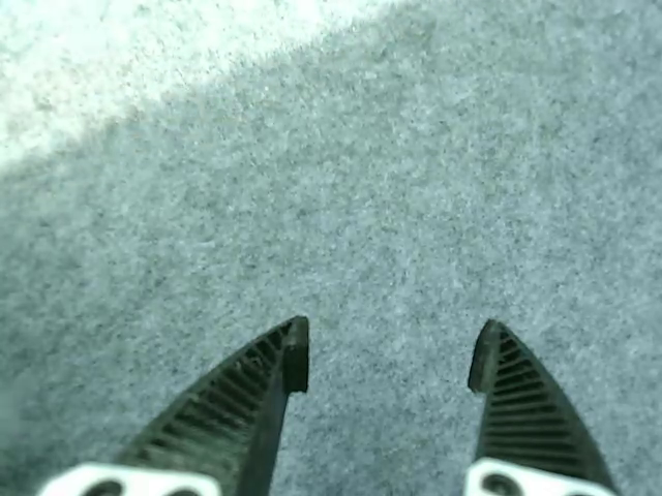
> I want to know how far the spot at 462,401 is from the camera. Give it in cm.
14.7
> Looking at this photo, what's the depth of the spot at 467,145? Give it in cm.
16.9
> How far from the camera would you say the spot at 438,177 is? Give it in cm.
16.4
